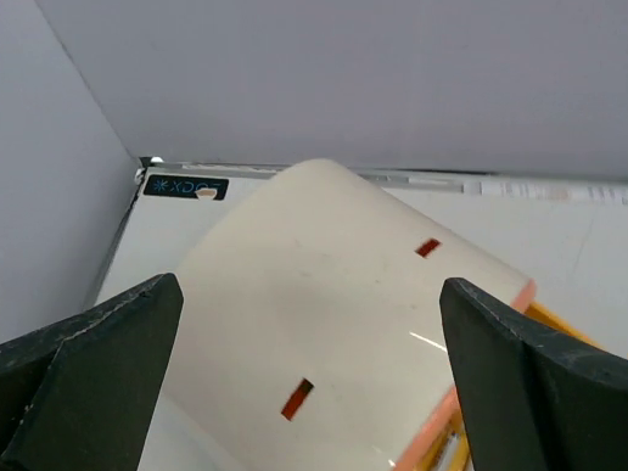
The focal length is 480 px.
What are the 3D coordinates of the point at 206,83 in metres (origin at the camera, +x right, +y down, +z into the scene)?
(-0.122, -0.173, 0.544)

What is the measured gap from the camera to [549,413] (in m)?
0.08

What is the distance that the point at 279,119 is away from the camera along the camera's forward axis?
582 mm

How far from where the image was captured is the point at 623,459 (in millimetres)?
59

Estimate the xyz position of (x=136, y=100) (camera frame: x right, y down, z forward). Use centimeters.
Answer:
(-21.3, -16.3, 57.9)

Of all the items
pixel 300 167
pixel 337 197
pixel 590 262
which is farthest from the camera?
pixel 590 262

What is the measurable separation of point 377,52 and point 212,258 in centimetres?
30.9

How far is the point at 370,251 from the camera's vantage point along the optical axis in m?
0.28

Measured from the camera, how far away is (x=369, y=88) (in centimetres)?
52.5

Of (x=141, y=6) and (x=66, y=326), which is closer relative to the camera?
(x=66, y=326)

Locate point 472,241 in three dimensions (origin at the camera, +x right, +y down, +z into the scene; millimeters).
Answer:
(186, 7, 553)

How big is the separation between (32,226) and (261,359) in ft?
1.22

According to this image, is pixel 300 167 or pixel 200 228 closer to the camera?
pixel 300 167

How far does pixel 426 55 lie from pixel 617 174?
12.09 inches

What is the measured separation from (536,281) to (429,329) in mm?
332

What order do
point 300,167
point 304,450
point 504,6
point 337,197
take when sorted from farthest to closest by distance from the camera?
1. point 504,6
2. point 300,167
3. point 337,197
4. point 304,450

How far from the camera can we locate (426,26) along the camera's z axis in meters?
0.45

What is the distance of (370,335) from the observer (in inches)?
9.67

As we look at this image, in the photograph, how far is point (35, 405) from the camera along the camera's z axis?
0.259 ft

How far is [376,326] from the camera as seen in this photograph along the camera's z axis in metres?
0.25

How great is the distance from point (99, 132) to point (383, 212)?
17.62 inches

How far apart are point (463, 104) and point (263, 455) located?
0.43m

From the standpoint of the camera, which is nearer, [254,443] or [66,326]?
[66,326]
